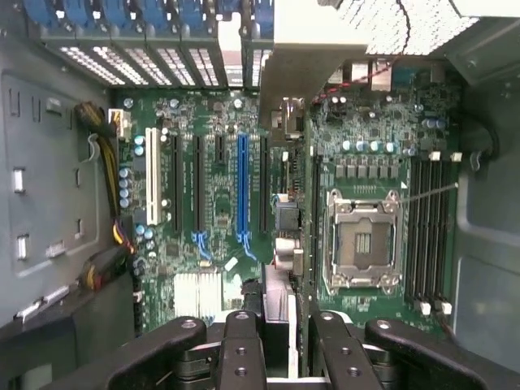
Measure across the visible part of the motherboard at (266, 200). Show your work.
Physical size ≈ 31.5 cm
Edges: (120, 201), (455, 199)
Apparent size = √((455 − 120)² + (201 − 199)²) = 335 px
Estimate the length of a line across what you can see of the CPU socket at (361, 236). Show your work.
Physical size ≈ 8.4 cm
Edges: (361, 286), (362, 200)
Apparent size = √((362 − 361)² + (286 − 200)²) = 86 px
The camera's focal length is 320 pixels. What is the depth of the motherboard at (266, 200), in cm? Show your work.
Depth = focal length × physical size / apparent size = 320 × 31.5 / 335 = 30.1 cm
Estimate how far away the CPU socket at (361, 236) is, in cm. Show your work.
Depth = focal length × physical size / apparent size = 320 × 8.4 / 86 = 31.3 cm
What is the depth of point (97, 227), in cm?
27.0
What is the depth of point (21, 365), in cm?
16.8
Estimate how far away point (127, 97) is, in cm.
29.0
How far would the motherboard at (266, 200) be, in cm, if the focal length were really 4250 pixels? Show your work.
Depth = focal length × physical size / apparent size = 4250 × 31.5 / 335 = 399.6 cm
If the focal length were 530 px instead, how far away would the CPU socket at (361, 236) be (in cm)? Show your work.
Depth = focal length × physical size / apparent size = 530 × 8.4 / 86 = 51.8 cm
